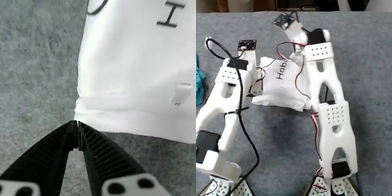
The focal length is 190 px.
[INFO] the spot at pixel (195, 105) distance from lens (cm): 15.5
[INFO] the white shirt located at (143, 69) camera depth (cm): 14.3
[INFO] the spot at pixel (98, 40) or the spot at pixel (123, 170) farther away: spot at pixel (98, 40)
